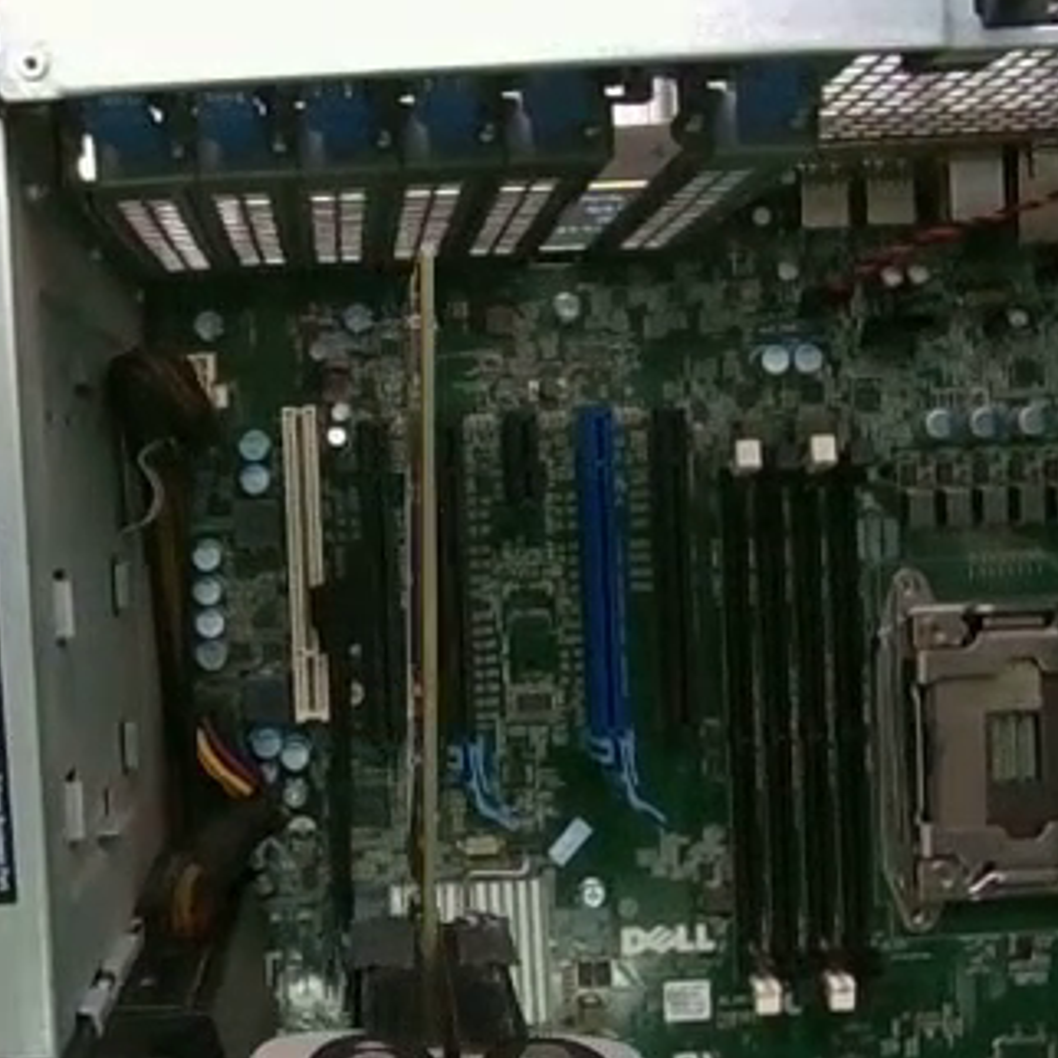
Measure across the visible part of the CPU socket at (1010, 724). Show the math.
Actual span ≈ 8.3 cm
Edges: (1004, 604), (1019, 899)
Apparent span = sqrt((1019 - 1004)^2 + (899 - 604)^2) = 295 px
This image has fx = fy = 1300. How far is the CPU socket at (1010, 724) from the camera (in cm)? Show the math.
Depth = focal length * actual span / apparent span = 1300 * 8.3 / 295 = 36.6 cm
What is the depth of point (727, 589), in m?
0.361
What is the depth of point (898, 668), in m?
0.359
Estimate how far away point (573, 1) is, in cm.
21.1
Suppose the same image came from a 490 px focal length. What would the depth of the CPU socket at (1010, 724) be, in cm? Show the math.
Depth = focal length * actual span / apparent span = 490 * 8.3 / 295 = 13.8 cm
